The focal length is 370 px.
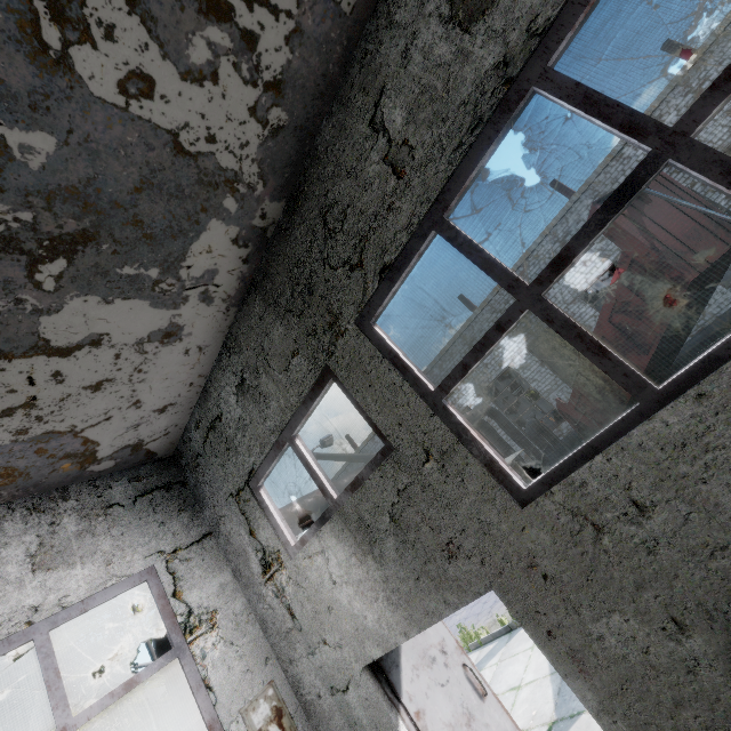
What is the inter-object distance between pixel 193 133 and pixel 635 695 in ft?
19.8

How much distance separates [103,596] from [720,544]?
703 cm

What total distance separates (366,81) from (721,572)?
5.09 metres

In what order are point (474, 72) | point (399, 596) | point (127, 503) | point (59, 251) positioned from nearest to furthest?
point (474, 72), point (59, 251), point (399, 596), point (127, 503)

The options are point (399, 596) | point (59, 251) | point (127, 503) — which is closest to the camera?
point (59, 251)

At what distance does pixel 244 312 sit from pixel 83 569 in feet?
14.4

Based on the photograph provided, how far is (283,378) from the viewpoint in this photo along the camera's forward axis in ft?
16.3

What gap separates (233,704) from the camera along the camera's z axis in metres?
5.09

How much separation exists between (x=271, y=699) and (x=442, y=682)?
2538 mm

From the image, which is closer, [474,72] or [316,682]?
[474,72]

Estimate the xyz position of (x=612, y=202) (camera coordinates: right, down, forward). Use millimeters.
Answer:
(1792, -1179, 2648)

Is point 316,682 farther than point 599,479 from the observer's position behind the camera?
Yes

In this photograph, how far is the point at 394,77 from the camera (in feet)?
11.7

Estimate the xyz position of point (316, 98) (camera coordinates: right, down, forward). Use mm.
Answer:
(-520, -2859, 3918)

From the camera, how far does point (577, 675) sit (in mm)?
3064

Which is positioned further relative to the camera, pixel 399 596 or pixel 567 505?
pixel 399 596

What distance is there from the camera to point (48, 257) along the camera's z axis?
3.43 meters

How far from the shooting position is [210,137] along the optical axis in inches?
140

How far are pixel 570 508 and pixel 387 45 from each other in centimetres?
457

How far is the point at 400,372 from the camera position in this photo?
12.7 feet

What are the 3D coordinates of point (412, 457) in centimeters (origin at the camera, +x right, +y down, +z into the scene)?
(50, 97, 385)

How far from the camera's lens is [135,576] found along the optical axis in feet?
18.3

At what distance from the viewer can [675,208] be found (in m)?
8.91
